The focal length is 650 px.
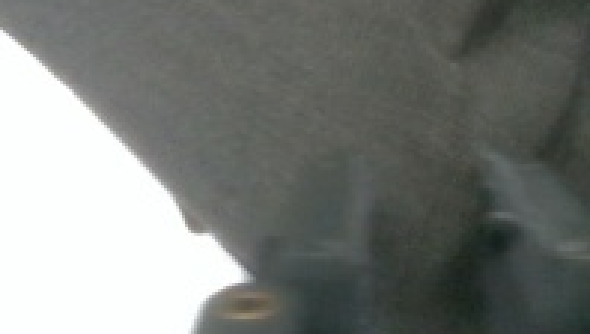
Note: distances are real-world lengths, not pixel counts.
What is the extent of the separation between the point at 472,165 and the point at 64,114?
120mm

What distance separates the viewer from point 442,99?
120mm

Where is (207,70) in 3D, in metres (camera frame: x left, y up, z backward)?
(0.017, 0.019, -0.131)

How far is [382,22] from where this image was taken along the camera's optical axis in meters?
0.127

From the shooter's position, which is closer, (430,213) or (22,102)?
(430,213)

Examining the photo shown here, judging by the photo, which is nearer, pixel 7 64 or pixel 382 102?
pixel 382 102

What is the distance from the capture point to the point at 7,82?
19.4cm

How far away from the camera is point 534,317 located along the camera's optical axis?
0.072m

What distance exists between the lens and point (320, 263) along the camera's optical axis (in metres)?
0.073

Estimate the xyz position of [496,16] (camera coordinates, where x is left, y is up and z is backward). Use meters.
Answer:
(-0.041, 0.031, -0.129)

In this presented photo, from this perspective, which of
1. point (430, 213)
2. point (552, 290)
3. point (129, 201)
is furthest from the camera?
point (129, 201)

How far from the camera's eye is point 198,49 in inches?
5.26

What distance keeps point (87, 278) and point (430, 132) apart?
100mm

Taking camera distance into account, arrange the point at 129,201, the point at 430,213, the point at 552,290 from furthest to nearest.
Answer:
1. the point at 129,201
2. the point at 430,213
3. the point at 552,290

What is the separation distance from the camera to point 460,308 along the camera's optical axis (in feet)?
0.361

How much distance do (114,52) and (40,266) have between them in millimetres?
68

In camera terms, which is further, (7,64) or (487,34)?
(7,64)

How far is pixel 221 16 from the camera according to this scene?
5.33 inches

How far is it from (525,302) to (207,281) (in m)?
0.102

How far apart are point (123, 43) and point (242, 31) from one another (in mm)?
26

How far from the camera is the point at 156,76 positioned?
134mm

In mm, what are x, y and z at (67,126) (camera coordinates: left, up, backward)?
(62, 11, -184)

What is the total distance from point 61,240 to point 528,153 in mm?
122
